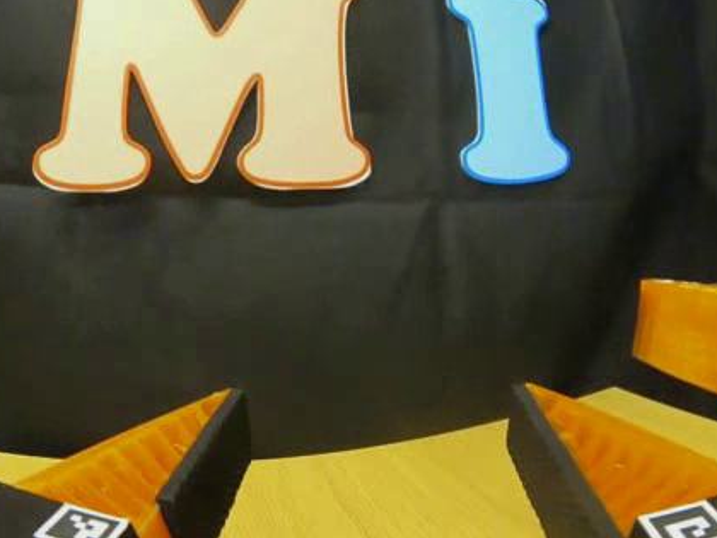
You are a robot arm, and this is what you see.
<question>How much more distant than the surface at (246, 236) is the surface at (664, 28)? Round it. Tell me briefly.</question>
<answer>Depth difference is 0.20 metres.</answer>
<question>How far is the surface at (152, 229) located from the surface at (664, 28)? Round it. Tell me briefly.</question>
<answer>Looks like 0.85 metres.</answer>
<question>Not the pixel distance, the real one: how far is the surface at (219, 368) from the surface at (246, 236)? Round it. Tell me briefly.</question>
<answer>Best guess: 0.15 metres.</answer>
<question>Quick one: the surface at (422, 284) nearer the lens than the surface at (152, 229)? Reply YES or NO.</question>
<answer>NO</answer>
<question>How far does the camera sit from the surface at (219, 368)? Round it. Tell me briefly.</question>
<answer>Roughly 0.52 metres from the viewpoint.</answer>
